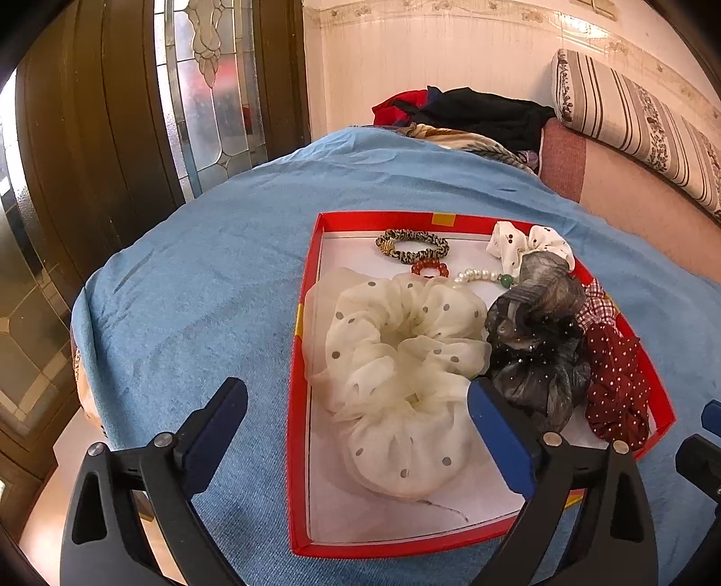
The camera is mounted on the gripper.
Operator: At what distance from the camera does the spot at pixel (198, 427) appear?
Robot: 0.07 meters
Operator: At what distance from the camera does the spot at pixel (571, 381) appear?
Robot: 0.12 meters
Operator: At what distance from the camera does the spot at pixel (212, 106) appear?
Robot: 0.60 meters
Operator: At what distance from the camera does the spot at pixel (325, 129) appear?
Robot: 1.01 meters
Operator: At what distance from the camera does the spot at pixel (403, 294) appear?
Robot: 0.16 meters
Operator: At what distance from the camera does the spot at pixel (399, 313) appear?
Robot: 0.15 meters
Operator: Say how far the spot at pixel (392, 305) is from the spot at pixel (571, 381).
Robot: 0.12 meters
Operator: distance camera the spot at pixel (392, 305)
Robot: 0.15 meters
